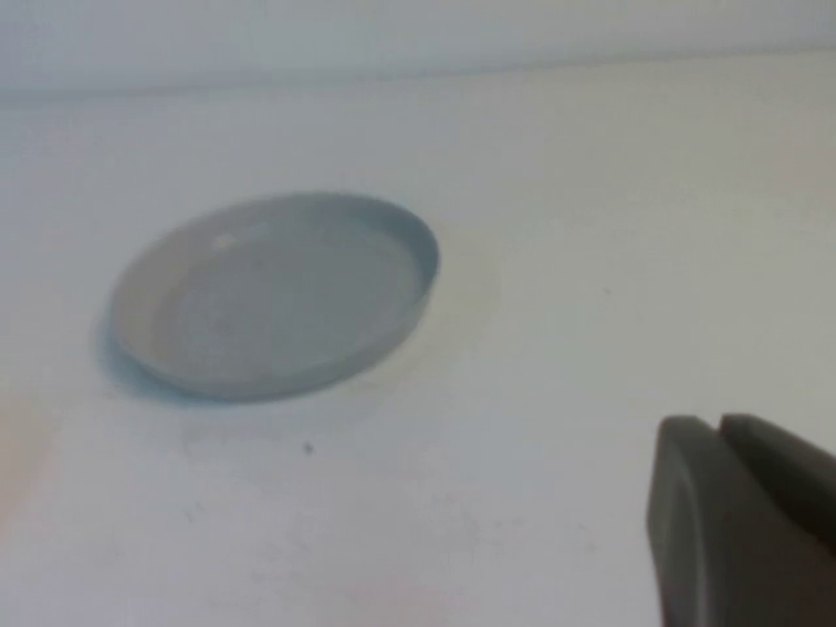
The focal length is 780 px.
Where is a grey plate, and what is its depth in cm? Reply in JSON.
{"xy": [274, 297], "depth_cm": 40.4}
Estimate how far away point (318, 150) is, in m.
0.544
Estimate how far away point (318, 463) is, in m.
0.318
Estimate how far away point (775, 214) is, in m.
0.427
